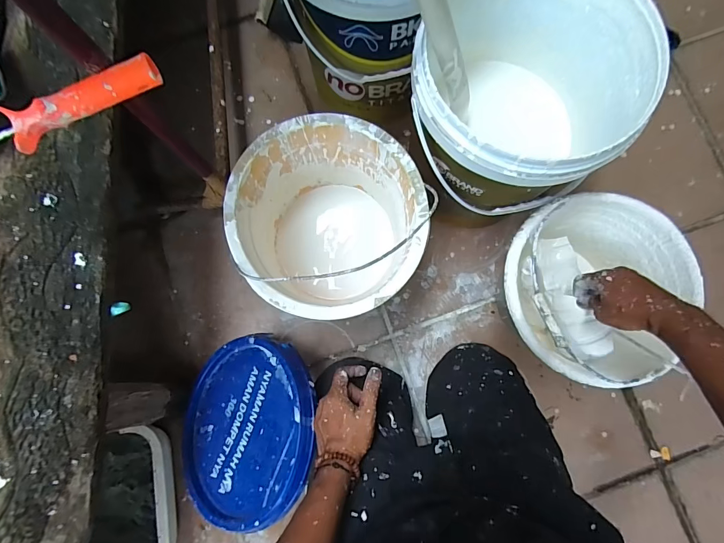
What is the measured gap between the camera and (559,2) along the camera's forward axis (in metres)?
0.56

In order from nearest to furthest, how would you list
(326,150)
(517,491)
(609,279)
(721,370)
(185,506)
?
(721,370)
(517,491)
(609,279)
(326,150)
(185,506)

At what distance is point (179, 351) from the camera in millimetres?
757

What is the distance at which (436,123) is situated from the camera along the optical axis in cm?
48.3

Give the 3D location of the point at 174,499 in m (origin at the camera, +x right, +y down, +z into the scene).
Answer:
(-0.338, 0.412, 0.685)

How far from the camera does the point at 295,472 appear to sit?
21.88 inches

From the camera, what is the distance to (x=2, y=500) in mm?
419

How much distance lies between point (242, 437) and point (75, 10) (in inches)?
26.85

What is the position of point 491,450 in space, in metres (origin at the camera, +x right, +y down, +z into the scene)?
(0.172, 0.239, 0.506)

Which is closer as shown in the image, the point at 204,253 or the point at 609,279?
the point at 609,279

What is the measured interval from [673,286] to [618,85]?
0.32 metres

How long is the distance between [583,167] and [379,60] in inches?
14.47

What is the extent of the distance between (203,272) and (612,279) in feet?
2.40

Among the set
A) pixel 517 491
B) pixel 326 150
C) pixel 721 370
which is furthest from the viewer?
pixel 326 150

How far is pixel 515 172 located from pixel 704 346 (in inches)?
10.59

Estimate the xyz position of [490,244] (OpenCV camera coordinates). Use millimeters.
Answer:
(270, -57, 796)

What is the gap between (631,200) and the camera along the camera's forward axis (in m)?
0.59

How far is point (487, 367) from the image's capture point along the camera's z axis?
630 mm

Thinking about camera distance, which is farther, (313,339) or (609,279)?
(313,339)

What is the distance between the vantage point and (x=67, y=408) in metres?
0.47

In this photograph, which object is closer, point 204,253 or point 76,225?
point 76,225

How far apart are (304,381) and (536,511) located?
34.9 cm

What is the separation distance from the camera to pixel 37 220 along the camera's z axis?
482mm
